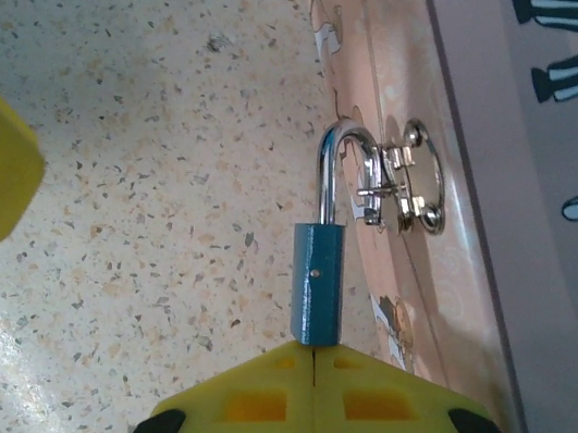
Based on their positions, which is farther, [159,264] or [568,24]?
[159,264]

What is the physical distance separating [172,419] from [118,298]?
93mm

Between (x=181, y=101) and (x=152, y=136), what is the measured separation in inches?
0.63

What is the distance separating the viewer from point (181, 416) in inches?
2.53

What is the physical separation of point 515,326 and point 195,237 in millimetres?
108

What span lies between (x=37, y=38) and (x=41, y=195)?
0.055 m

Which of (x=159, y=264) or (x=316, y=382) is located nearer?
(x=316, y=382)

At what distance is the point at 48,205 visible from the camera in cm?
14.7

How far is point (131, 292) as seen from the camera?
148mm

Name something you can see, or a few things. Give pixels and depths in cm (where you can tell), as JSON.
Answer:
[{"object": "padlock", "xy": [318, 285], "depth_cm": 8.5}, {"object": "bench", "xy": [122, 102], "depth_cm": 15.1}, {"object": "little metal hasp", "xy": [427, 187]}, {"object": "pink box", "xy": [536, 298], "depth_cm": 6.9}]

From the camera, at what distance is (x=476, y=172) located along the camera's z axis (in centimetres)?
6.9

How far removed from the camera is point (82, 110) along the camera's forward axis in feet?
0.490

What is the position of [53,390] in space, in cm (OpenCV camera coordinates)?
(-7.7, 5.7, 14.4)

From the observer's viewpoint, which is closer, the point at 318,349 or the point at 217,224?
the point at 318,349

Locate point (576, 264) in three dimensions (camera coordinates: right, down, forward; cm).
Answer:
(4.9, 0.8, 7.0)

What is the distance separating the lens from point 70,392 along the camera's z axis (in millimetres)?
144

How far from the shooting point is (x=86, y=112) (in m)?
0.149

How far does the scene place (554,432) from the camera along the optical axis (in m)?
0.068
